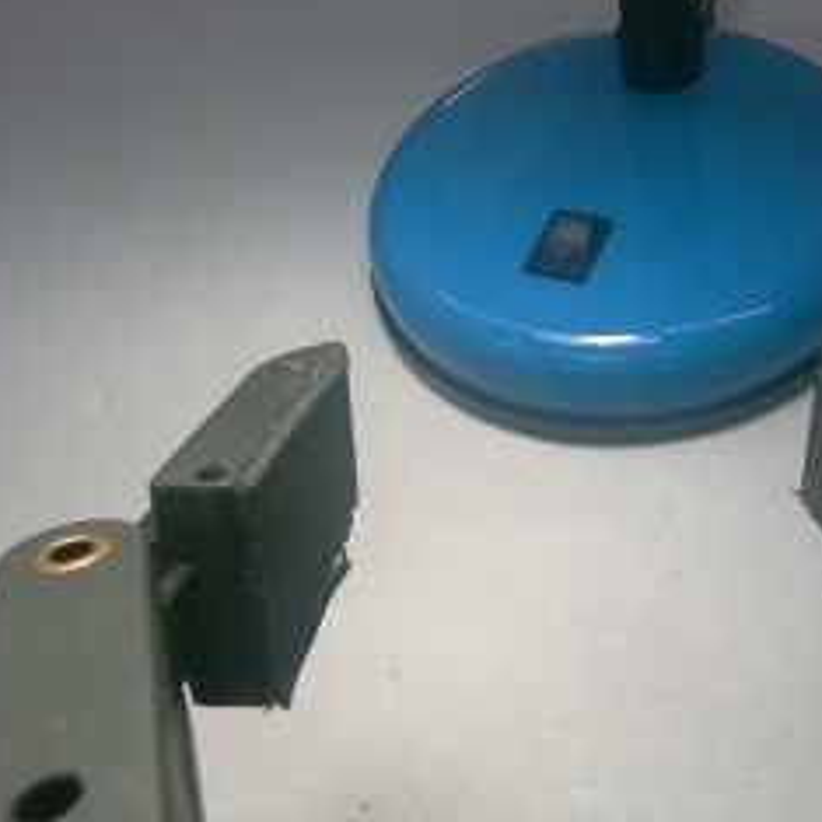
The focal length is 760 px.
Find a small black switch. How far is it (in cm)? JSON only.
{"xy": [571, 239], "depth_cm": 18.5}
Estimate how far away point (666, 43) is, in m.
0.20
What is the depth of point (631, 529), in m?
0.17
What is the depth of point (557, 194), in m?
0.20
